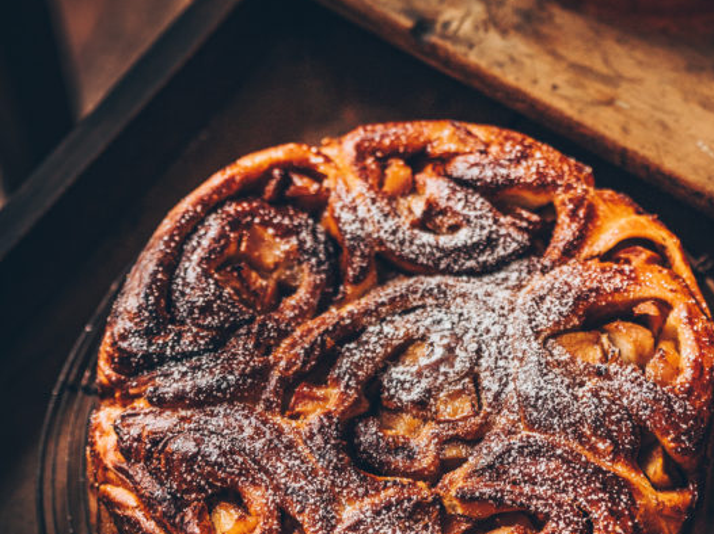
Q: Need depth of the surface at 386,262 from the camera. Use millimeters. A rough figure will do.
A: 629
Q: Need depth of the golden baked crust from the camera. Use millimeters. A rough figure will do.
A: 593
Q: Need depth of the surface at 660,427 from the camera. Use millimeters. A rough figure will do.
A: 577
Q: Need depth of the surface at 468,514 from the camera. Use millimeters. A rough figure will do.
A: 575
